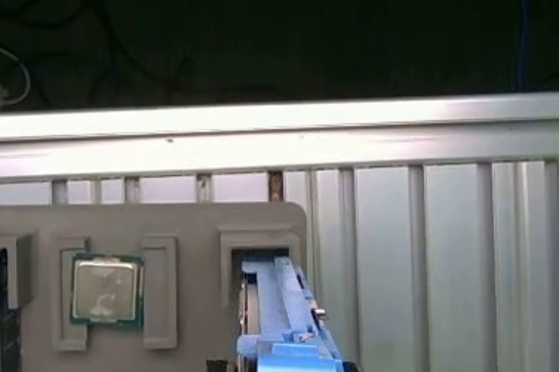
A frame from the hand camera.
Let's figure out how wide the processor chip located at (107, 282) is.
about 3.5cm
